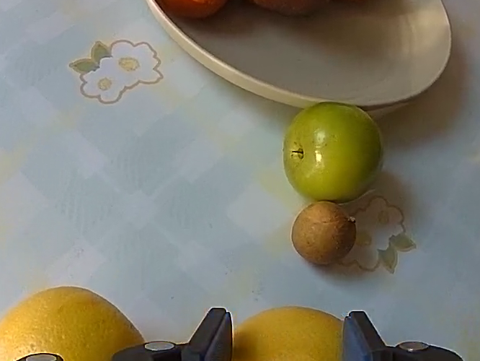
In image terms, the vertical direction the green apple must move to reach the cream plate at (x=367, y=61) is up.
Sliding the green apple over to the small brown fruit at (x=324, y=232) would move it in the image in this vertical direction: down.
